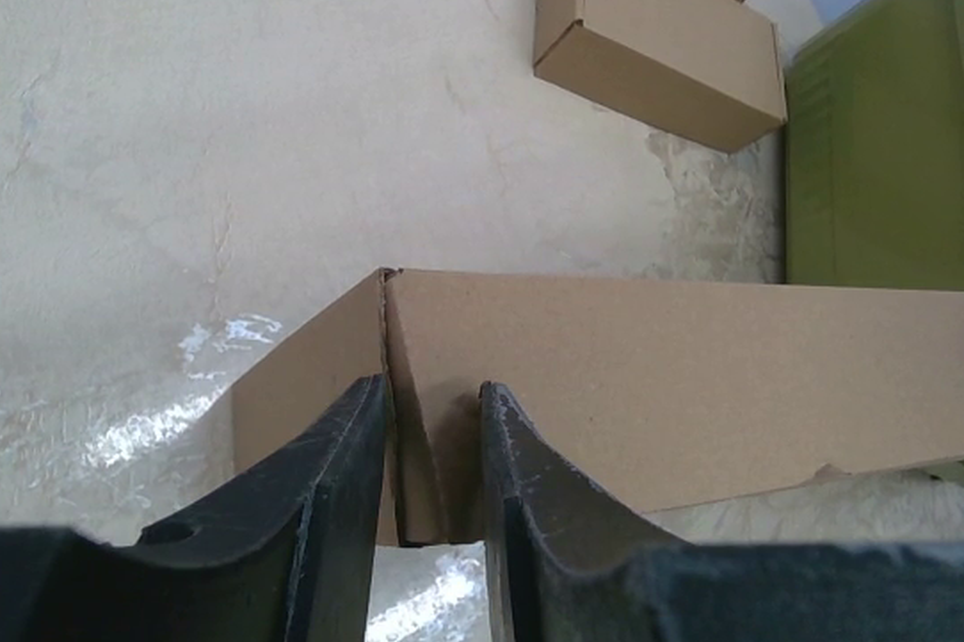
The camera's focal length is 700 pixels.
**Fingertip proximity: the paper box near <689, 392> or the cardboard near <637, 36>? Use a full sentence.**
Looking at the paper box near <689, 392> and the cardboard near <637, 36>, the one closer to the robot's fingers is the paper box.

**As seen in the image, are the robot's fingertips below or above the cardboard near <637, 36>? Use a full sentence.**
In the image, the robot's fingertips are below the cardboard near <637, 36>.

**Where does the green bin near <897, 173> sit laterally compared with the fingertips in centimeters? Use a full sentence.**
The side offset from the fingertips to the green bin works out to 27.7 cm right.

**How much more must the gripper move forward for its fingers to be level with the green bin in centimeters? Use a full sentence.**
Along the gripper's pointing direction, the green bin lies ahead of the fingertips by 25.2 cm.

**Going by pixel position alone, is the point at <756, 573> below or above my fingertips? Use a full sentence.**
In the photo, the point at <756, 573> is below the fingertips.

